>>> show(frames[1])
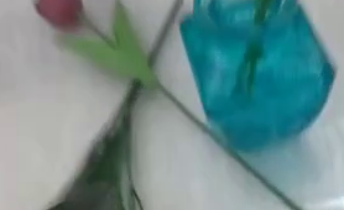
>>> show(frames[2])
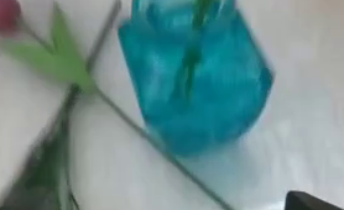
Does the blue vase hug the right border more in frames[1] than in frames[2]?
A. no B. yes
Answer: B.
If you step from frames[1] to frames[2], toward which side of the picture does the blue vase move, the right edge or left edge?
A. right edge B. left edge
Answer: B.
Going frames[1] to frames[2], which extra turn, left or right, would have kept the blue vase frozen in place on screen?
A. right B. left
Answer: B.
